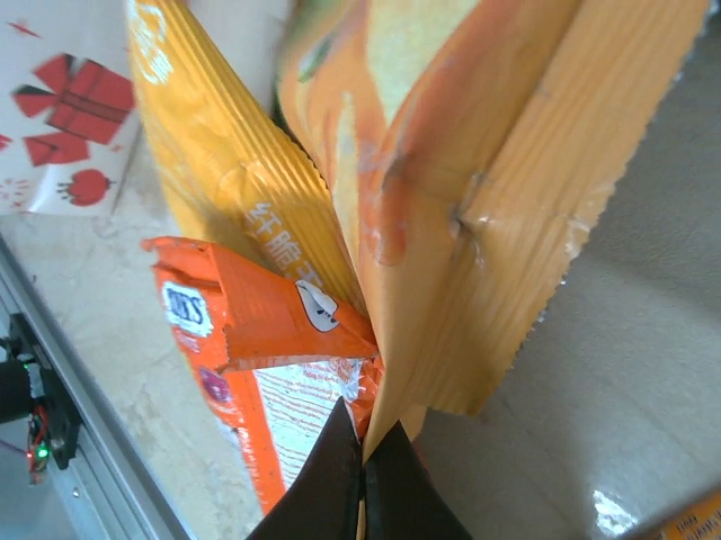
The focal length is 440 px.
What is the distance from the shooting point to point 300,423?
0.12 meters

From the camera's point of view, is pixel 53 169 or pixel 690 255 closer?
pixel 690 255

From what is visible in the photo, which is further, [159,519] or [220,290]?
[159,519]

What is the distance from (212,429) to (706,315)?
252 millimetres

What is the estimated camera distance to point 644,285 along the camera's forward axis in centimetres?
12.3

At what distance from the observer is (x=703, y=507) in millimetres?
114

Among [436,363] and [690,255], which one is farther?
[690,255]

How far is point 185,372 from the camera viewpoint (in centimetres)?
28.6

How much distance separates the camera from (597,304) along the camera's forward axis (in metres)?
0.13

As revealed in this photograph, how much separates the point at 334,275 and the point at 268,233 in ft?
0.08

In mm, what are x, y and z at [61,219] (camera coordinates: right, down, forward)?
(-280, -45, 416)

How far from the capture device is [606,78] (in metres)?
0.08

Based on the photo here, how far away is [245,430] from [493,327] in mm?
85

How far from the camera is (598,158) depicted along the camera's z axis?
83 mm

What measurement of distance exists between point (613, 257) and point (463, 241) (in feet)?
0.21

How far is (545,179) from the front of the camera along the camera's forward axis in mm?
84

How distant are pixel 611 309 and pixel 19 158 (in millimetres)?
312

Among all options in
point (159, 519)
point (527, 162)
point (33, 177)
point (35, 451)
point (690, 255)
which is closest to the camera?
point (527, 162)

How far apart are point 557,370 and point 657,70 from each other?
92 millimetres

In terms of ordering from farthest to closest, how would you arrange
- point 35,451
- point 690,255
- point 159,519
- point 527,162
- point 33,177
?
point 35,451
point 159,519
point 33,177
point 690,255
point 527,162

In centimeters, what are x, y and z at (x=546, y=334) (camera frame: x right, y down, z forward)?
(6.0, 2.2, 14.1)

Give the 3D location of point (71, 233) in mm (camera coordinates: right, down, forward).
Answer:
(-261, -31, 401)

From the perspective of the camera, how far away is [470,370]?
0.321 ft
